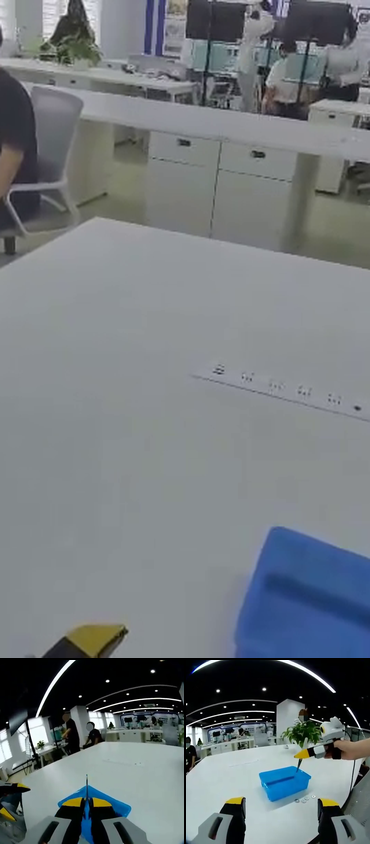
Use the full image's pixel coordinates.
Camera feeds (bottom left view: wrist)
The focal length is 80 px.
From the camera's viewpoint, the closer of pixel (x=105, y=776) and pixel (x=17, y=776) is pixel (x=105, y=776).
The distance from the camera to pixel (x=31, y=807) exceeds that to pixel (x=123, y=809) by 55 millimetres.
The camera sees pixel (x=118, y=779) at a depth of 337 millimetres.
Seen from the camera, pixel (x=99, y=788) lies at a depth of 305 millimetres.
